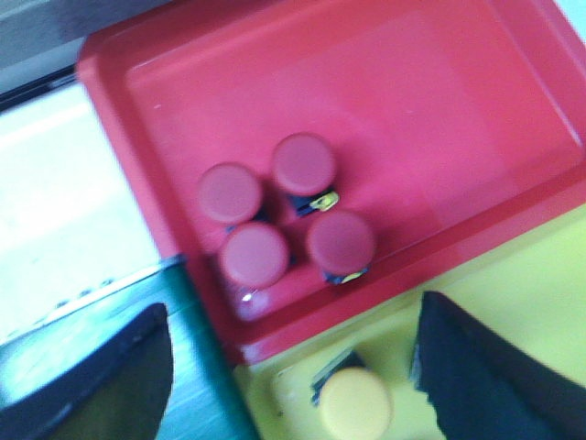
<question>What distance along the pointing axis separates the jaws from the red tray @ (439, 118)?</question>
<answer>Approximately 24.3 cm.</answer>
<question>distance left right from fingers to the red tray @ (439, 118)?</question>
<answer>10.6 cm to the right, more or less.</answer>
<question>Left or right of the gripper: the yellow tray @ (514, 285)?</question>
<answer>For the yellow tray @ (514, 285), it's right.</answer>
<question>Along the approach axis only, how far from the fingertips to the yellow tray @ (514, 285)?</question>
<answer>It's 18.2 cm.</answer>
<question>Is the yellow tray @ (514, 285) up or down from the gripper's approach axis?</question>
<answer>The gripper should go down.</answer>
